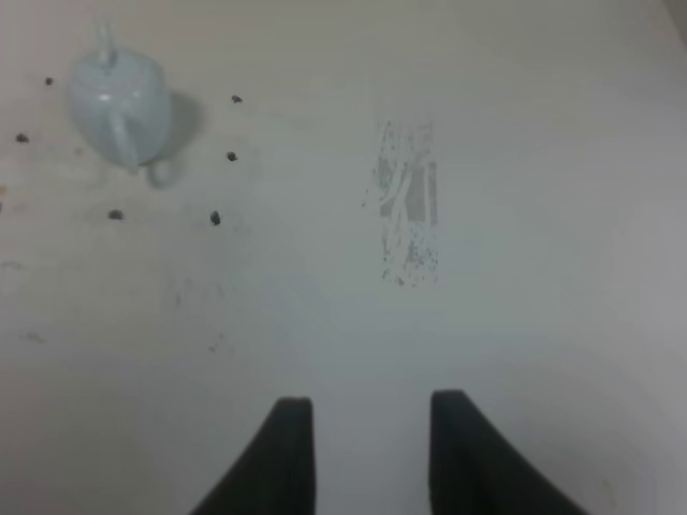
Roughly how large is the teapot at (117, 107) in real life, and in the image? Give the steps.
Physical size ≈ 7.6 cm
Edge pixels: (90, 143), (154, 60)
Apparent size = √((154 - 90)² + (143 - 60)²) = 105 px
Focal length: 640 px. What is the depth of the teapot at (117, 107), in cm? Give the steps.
Distance from the camera = focal length × physical size / apparent size = 640 × 7.6 / 105 = 46.3 cm
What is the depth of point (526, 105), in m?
0.56
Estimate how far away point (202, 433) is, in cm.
37.3
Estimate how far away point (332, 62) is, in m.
0.59
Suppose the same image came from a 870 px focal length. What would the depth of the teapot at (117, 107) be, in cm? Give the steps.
Distance from the camera = focal length × physical size / apparent size = 870 × 7.6 / 105 = 63.0 cm
